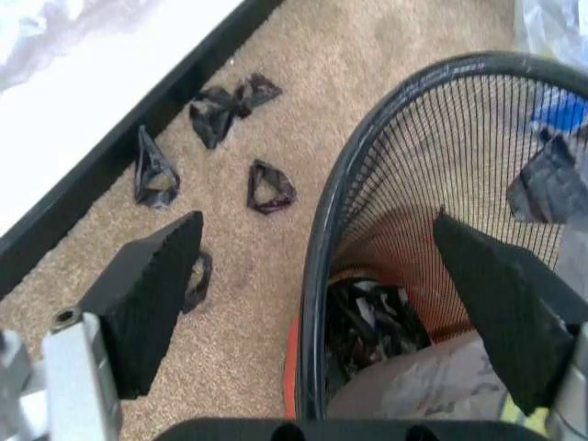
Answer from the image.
Q: Distance of the baseboard at pixel (120, 148) from the lens? In millimeters, please. Digits only.
A: 334
Q: Distance of the point at (232, 74) from the lens? In millimeters, please. Digits only.
A: 425
Q: Distance of the point at (132, 19) from the lens? In millimeters, please. Digits only.
A: 276
Q: Distance of the point at (90, 202) from the lens? In millimeters, please. Digits only.
A: 336
Q: Distance of the point at (37, 133) from the lens? In millimeters, please. Digits only.
A: 253
Q: Distance of the point at (237, 388) from the lens? In millimeters, please. Digits only.
A: 323
